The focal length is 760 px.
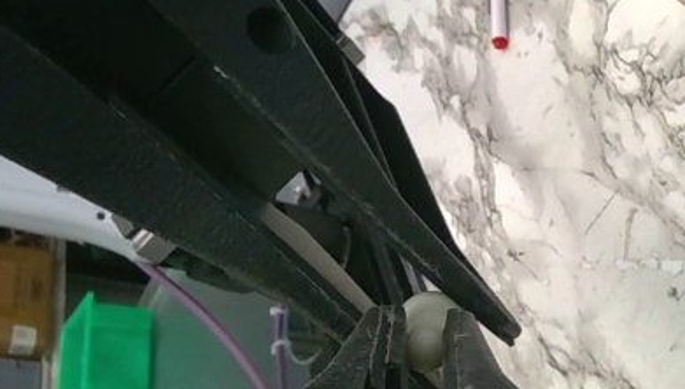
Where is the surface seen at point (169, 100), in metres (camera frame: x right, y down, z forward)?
(-0.036, -0.020, 0.171)

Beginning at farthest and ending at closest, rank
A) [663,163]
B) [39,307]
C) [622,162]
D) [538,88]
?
[39,307] > [538,88] > [622,162] > [663,163]

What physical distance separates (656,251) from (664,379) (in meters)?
0.06

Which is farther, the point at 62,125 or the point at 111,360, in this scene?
the point at 111,360

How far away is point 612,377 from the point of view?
35.1 centimetres

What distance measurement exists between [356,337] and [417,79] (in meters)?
0.47

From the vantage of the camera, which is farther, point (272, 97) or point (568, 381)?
point (568, 381)

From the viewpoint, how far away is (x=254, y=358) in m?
0.70

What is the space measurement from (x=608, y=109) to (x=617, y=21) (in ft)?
0.17

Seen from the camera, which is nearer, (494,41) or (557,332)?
(557,332)

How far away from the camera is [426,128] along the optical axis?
21.82 inches

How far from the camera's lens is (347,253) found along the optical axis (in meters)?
0.56

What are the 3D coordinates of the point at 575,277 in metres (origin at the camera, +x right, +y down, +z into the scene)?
(0.124, 0.044, 0.389)

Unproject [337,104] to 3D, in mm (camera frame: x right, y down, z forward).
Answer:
(0, -18, 152)

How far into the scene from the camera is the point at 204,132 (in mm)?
180

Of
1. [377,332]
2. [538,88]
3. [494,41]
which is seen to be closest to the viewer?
[377,332]

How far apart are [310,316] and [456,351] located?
0.05 m

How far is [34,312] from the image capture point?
228.6 cm

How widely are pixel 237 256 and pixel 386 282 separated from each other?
389mm

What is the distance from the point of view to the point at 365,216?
0.510 feet

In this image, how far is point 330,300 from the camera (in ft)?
0.52

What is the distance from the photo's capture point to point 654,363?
33.2 centimetres

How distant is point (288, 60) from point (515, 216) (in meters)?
0.32
